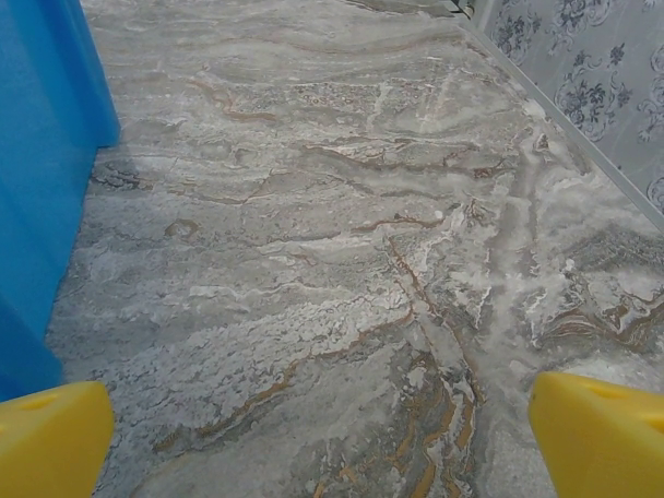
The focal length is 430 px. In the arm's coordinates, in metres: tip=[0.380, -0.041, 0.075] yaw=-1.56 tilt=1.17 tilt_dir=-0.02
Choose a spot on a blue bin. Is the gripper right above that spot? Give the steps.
Blue bin: at (38, 105)
Spot straight below the gripper: (311, 466)
Gap right in the image ≈ -0.104 m
Gap up in the image ≈ 0.107 m
Image right, in the arm's axes = (cos(yaw), sin(yaw)) = (cos(-1.56), sin(-1.56)) = (0.011, -1.000)
Image up, in the arm's axes = (-sin(yaw), cos(yaw)) = (1.000, 0.011)
Move = gap right × image right + gap up × image up = -0.104 × (0.011, -1.000) + 0.107 × (1.000, 0.011) = (0.106, 0.105) m
Target = tip + move = (0.380, -0.041) + (0.106, 0.105) = (0.486, 0.064) m
Distance to move = √(0.106² + 0.105²) = 0.149 m
Lined up (within 0.02 m)? 0.149 ≥ 0.02, so no
